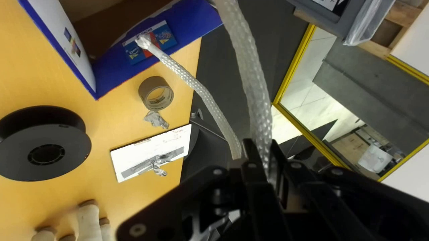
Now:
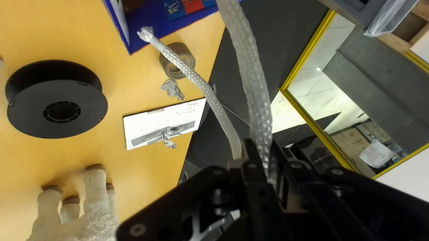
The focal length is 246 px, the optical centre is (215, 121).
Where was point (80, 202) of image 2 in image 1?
[75, 240]
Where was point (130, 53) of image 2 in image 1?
[97, 98]
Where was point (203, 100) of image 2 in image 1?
[189, 126]
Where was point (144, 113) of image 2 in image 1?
[130, 145]
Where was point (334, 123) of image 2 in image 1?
[333, 131]
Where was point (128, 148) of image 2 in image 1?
[119, 180]
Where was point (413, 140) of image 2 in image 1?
[410, 140]
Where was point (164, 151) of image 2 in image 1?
[156, 179]
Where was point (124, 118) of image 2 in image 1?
[111, 152]
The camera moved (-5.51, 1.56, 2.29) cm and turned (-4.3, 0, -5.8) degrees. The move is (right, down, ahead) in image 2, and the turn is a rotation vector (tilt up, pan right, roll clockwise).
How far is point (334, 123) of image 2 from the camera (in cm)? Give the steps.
In image 1: (333, 131)
Lens distortion: small
With the camera's turn undone = (333, 131) rotated by (4.3, 0, 5.8) degrees = (332, 124)
Disparity in x = 332 - 334 = -2 px, too small to triangulate
Estimated depth ~ 612.6 cm
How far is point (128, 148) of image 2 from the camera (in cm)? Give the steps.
In image 1: (119, 180)
Lens distortion: small
With the camera's turn undone = (119, 180) rotated by (4.3, 0, 5.8) degrees = (116, 151)
Disparity in x = 116 - 128 = -12 px
Pixels from centre = 116 - 215 = -99 px
Depth = (focal length * move right - pixels from centre * move ahead) / disparity = (246 * (-5.51) - (-99) * 2.29) / (-12) = (-1355.46 - (-226.71)) / (-12) = -1128.75 / (-12) = 94.1 cm
